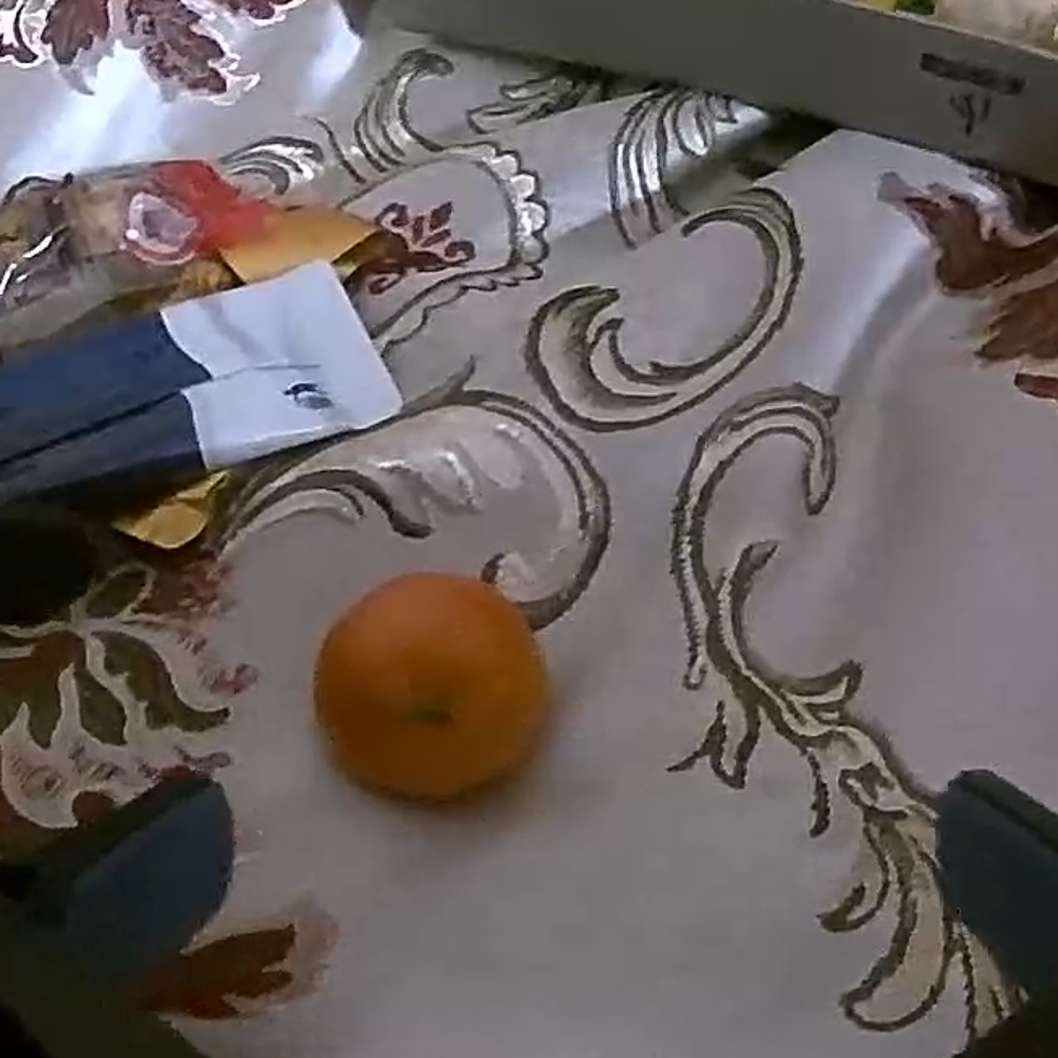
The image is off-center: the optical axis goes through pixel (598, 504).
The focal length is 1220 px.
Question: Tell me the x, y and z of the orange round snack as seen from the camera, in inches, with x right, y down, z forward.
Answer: (-0.9, 1.1, 7.2)

